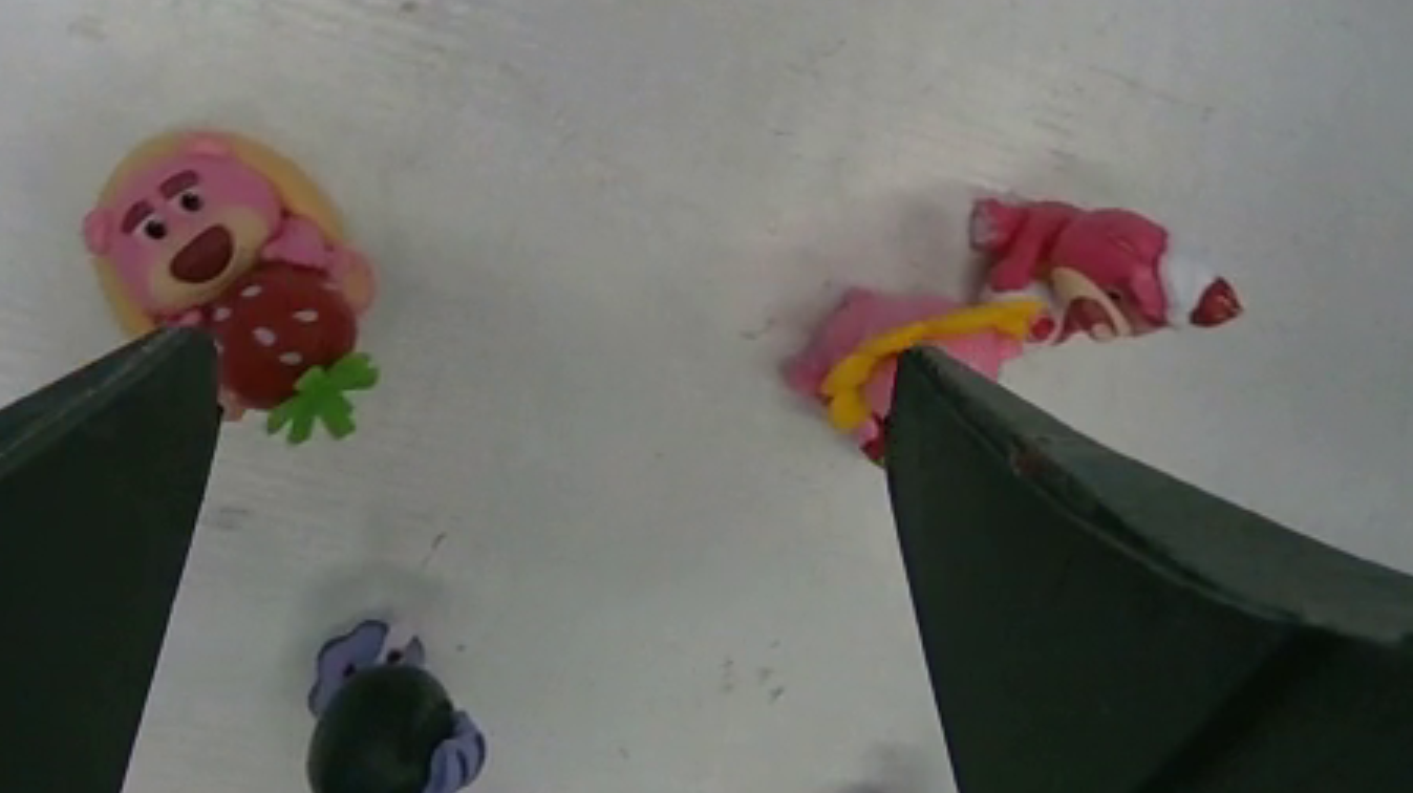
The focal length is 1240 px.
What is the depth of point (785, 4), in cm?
32.5
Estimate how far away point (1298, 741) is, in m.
0.063
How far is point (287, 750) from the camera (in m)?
0.313
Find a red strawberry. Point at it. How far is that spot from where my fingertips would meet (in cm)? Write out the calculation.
Where the fingertips would meet: pixel (546, 364), depth ≈ 14.9 cm
Red strawberry: pixel (284, 325), depth ≈ 24.5 cm
Ahead = object depth - fingertip depth = 24.5 - 14.9 = 9.6 cm
Right of the fingertips ≈ -5.5 cm
Down from the fingertips ≈ 0.3 cm
Straight-line distance = √(ahead² + right² + down²) = √(9.6² + (-5.5)² + 0.3²) = 11.1 cm
